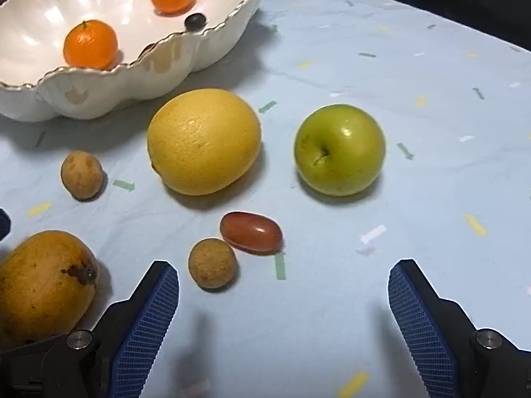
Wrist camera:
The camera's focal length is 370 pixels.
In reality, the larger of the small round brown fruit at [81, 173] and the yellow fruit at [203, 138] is the yellow fruit.
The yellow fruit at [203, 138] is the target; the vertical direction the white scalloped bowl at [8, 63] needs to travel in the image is down.
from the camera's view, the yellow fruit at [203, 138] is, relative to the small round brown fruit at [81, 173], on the right.
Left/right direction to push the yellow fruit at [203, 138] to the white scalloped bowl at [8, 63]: left.
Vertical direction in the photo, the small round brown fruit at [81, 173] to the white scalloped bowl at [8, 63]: up.
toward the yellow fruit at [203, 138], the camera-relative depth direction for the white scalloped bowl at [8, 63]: closer
